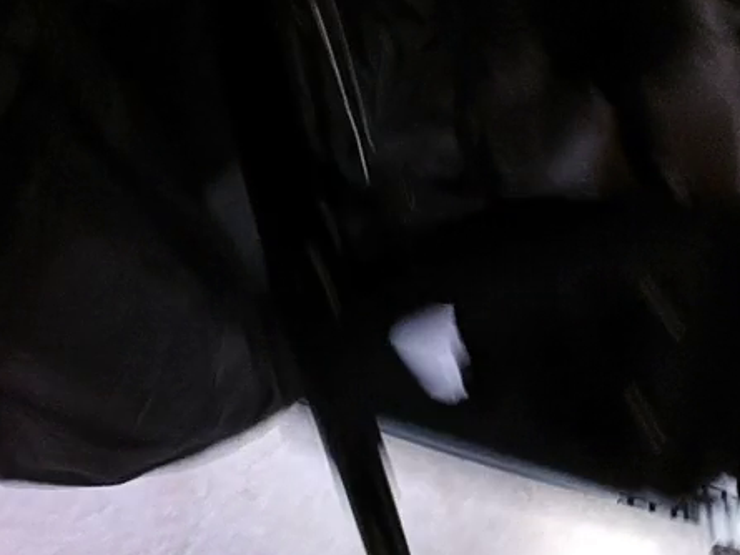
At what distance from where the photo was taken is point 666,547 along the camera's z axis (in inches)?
20.42

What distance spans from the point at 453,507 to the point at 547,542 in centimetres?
10.3

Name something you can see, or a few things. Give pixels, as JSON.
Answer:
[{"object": "thin black rod", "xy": [381, 535]}]

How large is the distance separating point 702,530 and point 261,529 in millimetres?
484

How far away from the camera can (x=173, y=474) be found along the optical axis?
53.5 cm

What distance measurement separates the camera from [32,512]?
0.437 m

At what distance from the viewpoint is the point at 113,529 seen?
1.461ft

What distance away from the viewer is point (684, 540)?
53.0 centimetres

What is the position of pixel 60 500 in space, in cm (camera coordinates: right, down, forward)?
(-28.7, 20.0, 46.2)

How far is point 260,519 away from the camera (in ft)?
1.633

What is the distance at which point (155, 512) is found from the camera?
0.478 metres

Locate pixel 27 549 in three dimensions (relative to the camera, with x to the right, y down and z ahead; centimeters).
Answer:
(-28.8, 22.0, 39.5)

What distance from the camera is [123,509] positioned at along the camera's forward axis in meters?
0.471

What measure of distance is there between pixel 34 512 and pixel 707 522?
714mm

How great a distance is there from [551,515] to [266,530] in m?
0.294
